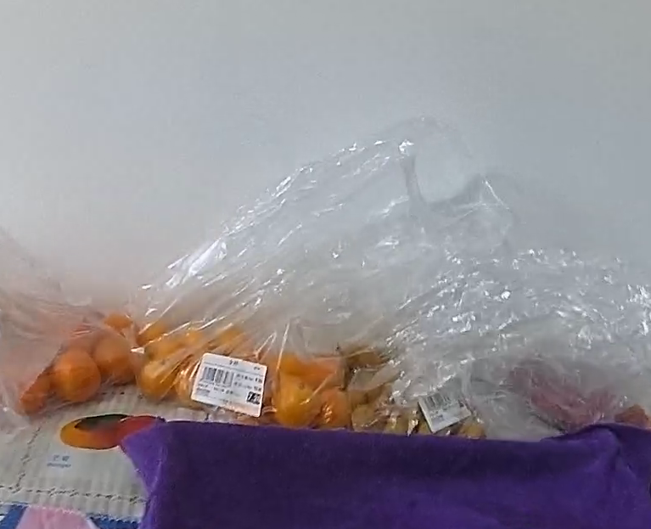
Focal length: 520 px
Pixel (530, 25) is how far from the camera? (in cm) 42.2
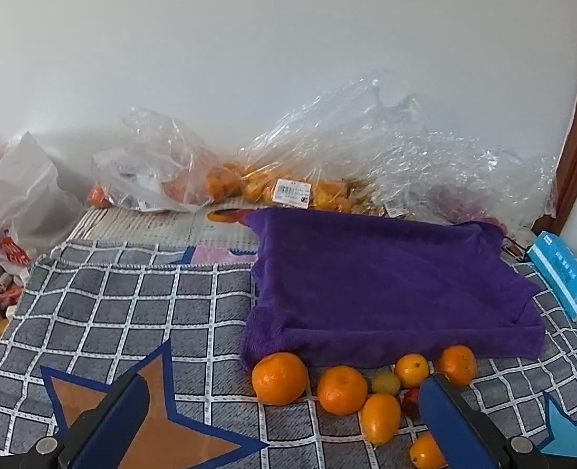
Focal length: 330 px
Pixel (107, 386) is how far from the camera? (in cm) 21.3
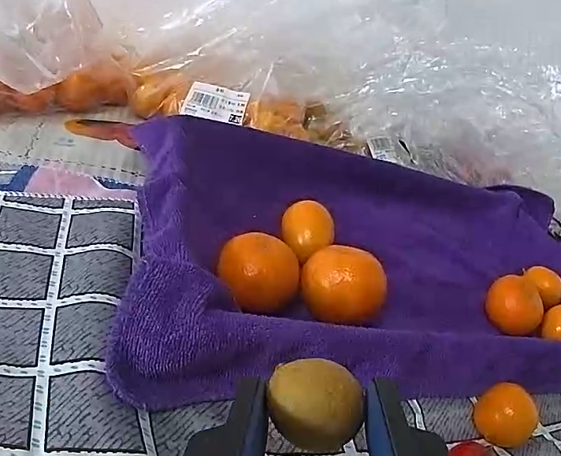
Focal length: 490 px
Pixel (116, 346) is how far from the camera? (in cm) 16.8
